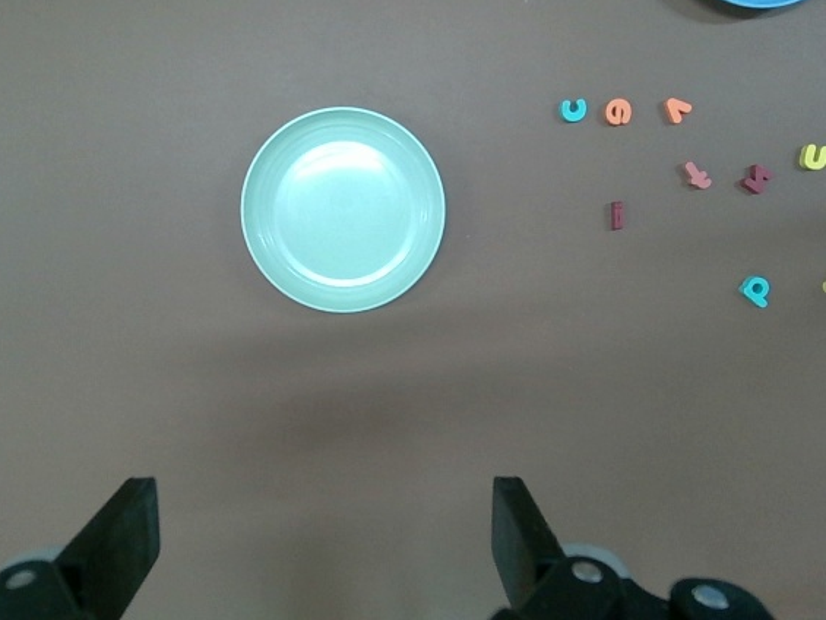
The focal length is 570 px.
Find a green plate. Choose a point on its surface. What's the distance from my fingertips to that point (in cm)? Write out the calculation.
Where the fingertips would meet: pixel (327, 489), depth ≈ 16.4 cm
Green plate: pixel (344, 202), depth ≈ 56.5 cm
Ahead = object depth - fingertip depth = 56.5 - 16.4 = 40.1 cm
Right of the fingertips ≈ -0.8 cm
Down from the fingertips ≈ -13.5 cm
Total distance = sqrt(ahead^2 + right^2 + down^2) = sqrt(40.1^2 + (-0.8)^2 + (-13.5)^2) = 42.3 cm
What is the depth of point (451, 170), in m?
0.570
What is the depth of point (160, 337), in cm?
58.5
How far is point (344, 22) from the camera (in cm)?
54.8
